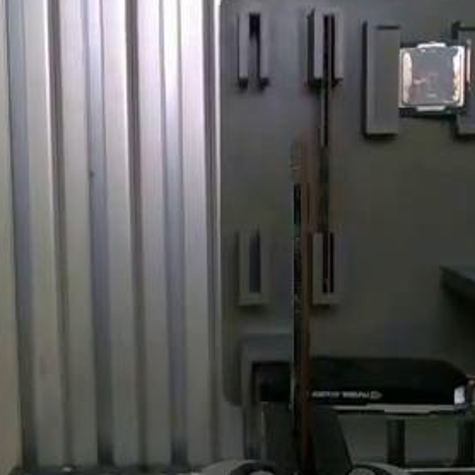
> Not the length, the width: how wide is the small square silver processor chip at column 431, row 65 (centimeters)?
3.4 cm
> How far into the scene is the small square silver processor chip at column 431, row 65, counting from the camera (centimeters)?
33.7 cm
